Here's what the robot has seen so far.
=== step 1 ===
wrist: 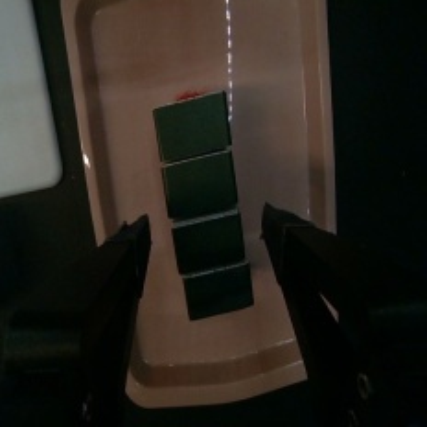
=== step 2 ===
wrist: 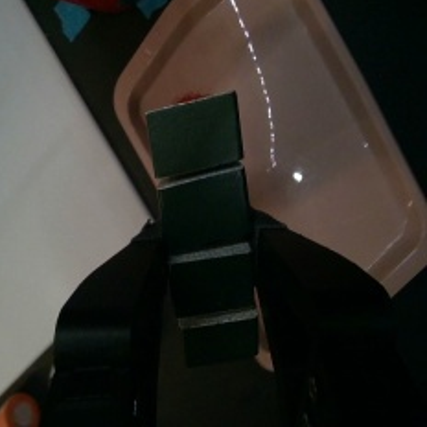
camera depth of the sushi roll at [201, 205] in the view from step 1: 14.7 cm
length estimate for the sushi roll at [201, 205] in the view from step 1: 3.5 cm
